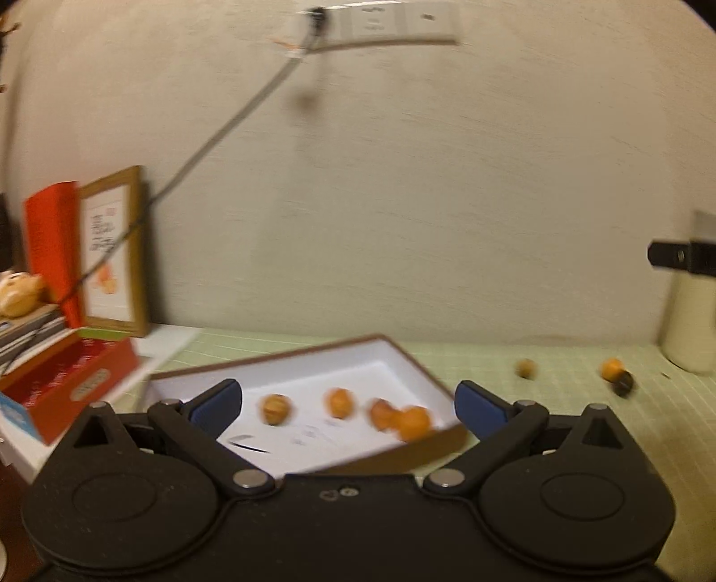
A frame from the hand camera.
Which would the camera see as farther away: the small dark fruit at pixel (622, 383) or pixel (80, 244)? Pixel (80, 244)
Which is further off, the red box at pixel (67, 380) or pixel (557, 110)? Pixel (557, 110)
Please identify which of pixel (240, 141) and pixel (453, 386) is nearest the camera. Pixel (453, 386)
